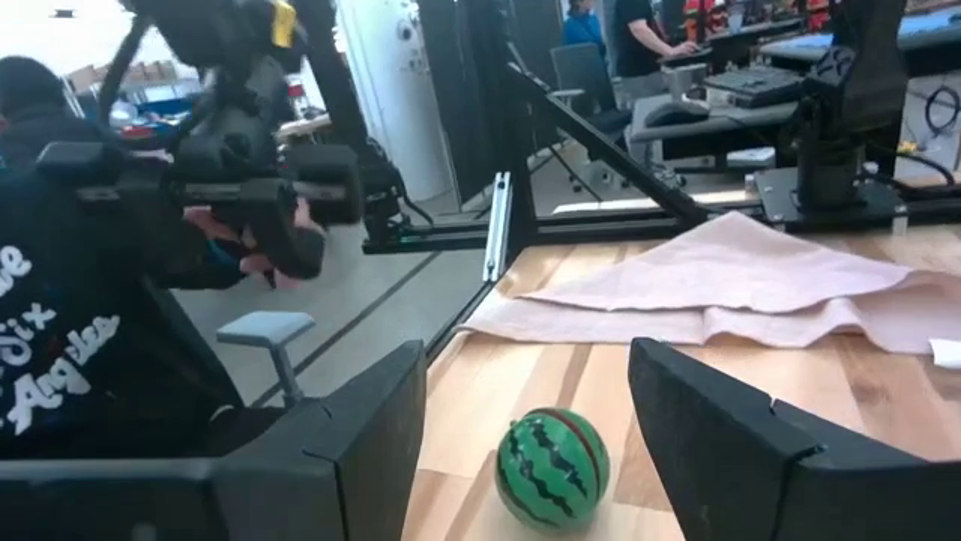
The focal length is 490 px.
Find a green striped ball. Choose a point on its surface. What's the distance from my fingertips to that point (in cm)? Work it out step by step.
Where the fingertips would meet: pixel (528, 355), depth ≈ 10.9 cm
Green striped ball: pixel (551, 468), depth ≈ 24.3 cm
Forward = object depth − fingertip depth = 24.3 − 10.9 = 13.4 cm
Right of the fingertips ≈ 2.5 cm
Down from the fingertips ≈ 8.0 cm
Straight-line distance = √(forward² + right² + down²) = √(13.4² + 2.5² + 8.0²) = 15.8 cm
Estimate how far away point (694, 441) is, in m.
0.079
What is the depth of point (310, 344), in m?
2.460
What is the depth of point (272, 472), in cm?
4.4
